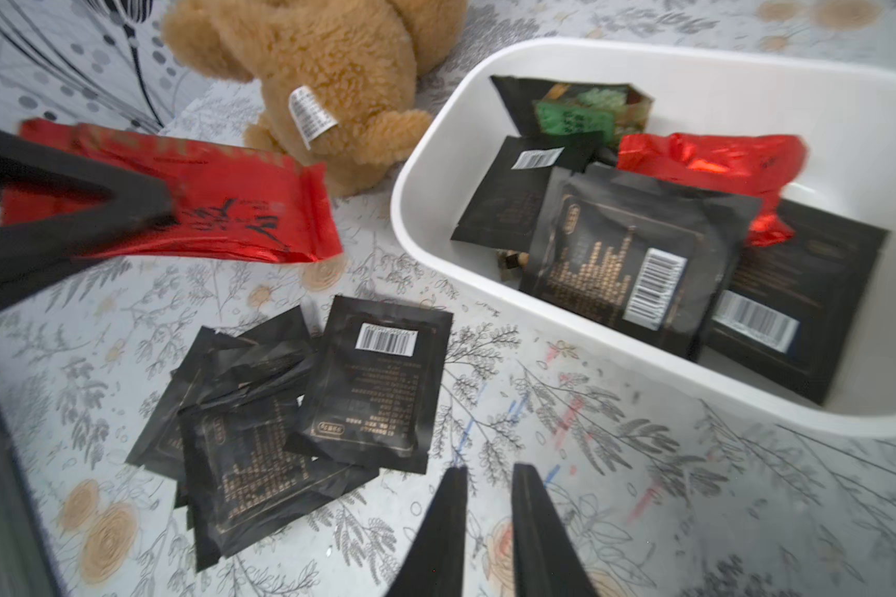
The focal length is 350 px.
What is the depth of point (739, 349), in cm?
16.3
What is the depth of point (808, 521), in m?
0.15
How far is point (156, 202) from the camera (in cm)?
13.2
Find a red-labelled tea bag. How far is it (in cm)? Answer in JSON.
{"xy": [738, 164], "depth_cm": 17.0}
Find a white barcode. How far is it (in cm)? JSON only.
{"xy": [655, 288], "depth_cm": 16.9}
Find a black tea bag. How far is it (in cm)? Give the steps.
Position in the image: (370, 400)
Edges: (312, 372), (438, 394)
Apparent size = √((438 - 312)² + (394 - 372)²) = 128 px
True size ≈ 7.7 cm
Distance from the camera = focal length × true size / apparent size = 350 × 7.7 / 128 = 21.1 cm
